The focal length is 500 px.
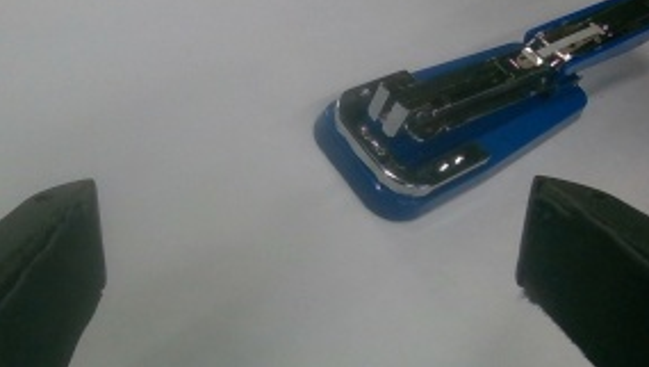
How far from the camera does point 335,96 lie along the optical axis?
22.5cm

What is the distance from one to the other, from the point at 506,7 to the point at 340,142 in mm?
169

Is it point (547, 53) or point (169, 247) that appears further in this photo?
point (547, 53)

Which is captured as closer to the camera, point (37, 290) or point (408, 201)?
point (37, 290)

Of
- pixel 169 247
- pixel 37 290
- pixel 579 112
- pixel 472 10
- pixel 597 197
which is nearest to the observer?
pixel 37 290

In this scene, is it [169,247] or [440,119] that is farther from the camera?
[440,119]

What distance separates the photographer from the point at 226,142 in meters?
0.20

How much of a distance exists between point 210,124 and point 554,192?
0.459 feet

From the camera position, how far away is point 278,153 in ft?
0.65

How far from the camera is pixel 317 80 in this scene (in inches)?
8.97

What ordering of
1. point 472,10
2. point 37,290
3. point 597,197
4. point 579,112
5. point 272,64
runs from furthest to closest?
1. point 472,10
2. point 579,112
3. point 272,64
4. point 597,197
5. point 37,290

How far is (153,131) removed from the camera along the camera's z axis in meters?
0.19

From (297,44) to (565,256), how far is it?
179mm

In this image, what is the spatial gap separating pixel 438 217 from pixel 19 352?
0.534 ft

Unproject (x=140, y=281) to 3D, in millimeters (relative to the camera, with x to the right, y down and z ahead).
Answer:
(-60, 32, 155)

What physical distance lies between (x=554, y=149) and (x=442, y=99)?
7.8 cm

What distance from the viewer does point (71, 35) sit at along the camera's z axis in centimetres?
20.5

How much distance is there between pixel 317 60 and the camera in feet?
0.77

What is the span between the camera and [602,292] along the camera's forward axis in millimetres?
82

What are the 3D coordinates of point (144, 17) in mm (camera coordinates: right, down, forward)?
(-85, -79, 223)

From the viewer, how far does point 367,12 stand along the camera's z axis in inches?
10.51

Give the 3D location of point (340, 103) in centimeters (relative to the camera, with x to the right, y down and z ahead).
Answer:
(0.6, -3.2, 20.0)
